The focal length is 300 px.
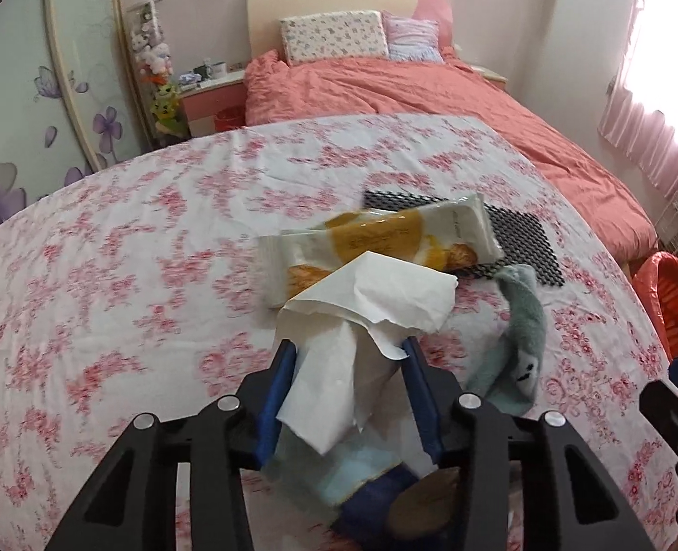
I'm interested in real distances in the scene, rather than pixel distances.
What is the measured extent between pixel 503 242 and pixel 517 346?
106mm

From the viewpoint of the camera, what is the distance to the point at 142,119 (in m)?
1.599

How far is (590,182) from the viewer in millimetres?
748

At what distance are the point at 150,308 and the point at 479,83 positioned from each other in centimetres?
195.1

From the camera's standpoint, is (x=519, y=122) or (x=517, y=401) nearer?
(x=517, y=401)

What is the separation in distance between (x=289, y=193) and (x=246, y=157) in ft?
0.268

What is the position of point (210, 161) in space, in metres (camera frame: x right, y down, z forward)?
(-0.134, -0.118, 0.270)

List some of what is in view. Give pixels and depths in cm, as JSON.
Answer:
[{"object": "snack wrapper", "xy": [385, 243], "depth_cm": 16.2}, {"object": "white tissue", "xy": [351, 324], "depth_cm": 10.5}, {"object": "floral bench", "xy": [112, 257], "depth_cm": 19.2}]

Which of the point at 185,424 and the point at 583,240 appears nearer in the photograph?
the point at 185,424

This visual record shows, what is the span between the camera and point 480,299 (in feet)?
0.557

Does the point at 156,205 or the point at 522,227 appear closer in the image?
the point at 522,227

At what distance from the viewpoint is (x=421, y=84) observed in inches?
49.09

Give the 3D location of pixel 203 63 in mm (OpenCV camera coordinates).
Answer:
(-951, -1456, 1494)

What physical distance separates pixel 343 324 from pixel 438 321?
0.043m

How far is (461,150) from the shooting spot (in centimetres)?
28.5

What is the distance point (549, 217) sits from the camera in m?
0.223

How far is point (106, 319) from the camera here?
0.517 feet

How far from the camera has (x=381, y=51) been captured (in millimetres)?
1501
